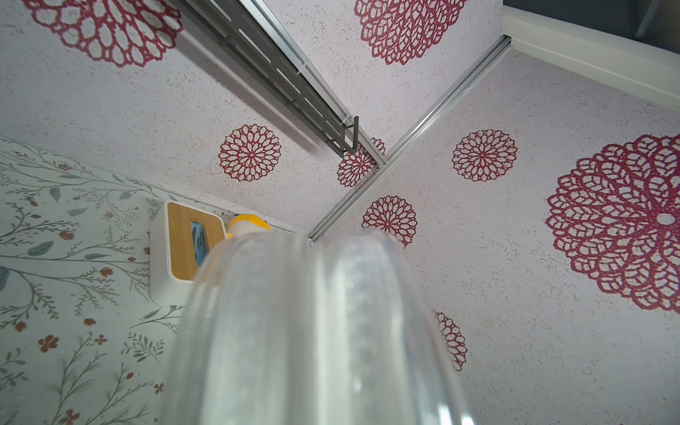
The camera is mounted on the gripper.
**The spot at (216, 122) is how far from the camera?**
approx. 21.6 in

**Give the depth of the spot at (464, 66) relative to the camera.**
approx. 30.0 in

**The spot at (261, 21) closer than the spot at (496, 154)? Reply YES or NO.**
YES

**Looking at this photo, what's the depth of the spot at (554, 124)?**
approx. 25.7 in

